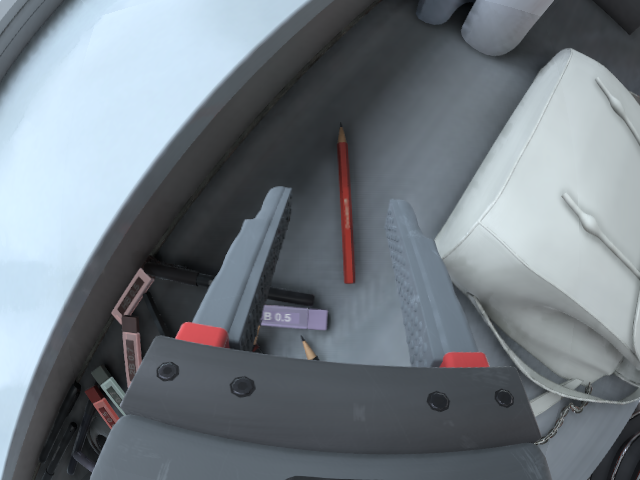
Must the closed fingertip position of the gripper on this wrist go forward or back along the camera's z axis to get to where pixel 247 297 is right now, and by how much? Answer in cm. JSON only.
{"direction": "back", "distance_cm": 7.5}

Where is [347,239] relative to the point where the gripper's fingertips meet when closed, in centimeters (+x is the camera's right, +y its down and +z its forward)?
(1.0, 1.6, 6.8)

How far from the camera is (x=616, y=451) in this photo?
0.375 m

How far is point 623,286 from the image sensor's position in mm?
152

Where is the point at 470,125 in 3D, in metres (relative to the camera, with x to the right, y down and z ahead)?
(0.127, -0.097, 0.247)

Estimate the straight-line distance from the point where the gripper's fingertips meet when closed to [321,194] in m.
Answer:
0.082

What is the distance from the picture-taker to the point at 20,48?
151 millimetres

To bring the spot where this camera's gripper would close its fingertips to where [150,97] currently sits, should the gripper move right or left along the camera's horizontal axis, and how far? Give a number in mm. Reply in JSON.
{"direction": "left", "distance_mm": 95}

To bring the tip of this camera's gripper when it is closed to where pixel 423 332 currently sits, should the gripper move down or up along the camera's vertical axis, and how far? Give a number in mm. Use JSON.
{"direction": "down", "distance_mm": 43}

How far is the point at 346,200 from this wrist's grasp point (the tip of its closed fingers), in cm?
7.2

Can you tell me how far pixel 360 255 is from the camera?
24.1cm

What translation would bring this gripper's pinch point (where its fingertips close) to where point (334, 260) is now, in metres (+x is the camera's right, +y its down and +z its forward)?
(0.001, 0.031, 0.074)

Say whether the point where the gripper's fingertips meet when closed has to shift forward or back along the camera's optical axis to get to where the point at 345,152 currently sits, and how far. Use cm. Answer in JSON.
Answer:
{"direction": "forward", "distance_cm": 7.5}

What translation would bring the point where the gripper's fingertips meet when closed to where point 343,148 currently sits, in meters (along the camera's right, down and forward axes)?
(0.008, -0.053, 0.075)

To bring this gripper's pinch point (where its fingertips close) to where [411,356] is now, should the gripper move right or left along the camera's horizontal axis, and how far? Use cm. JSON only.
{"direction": "right", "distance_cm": 1.8}

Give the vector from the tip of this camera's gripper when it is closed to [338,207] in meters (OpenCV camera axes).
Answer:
(0.004, -0.008, 0.078)

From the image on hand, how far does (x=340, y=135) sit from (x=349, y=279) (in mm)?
109

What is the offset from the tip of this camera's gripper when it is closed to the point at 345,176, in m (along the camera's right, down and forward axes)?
(0.009, -0.030, 0.073)
